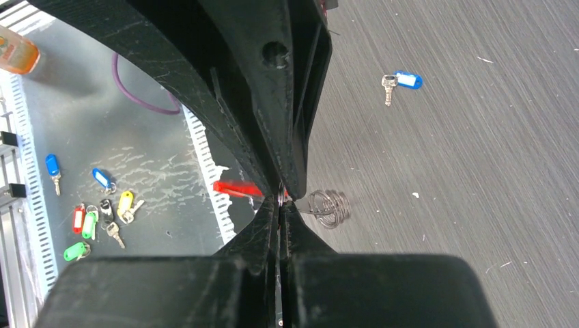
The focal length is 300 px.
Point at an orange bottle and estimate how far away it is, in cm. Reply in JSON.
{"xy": [18, 50], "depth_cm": 58.8}
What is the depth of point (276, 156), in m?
0.125
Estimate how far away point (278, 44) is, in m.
0.087
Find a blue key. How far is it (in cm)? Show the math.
Location: (409, 78)
Edges: (397, 77), (422, 83)
Apparent size = √((422 - 397)² + (83 - 77)²) = 26 px
Actual size ≈ 4.0 cm
Depth = focal length × actual size / apparent size = 300 × 4.0 / 26 = 46.2 cm
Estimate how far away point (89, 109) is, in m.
0.592
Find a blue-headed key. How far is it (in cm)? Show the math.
Location: (53, 167)
Edges: (49, 155), (60, 193)
Apparent size = √((60 - 49)² + (193 - 155)²) = 40 px
Actual size ≈ 8.1 cm
Depth = focal length × actual size / apparent size = 300 × 8.1 / 40 = 60.8 cm
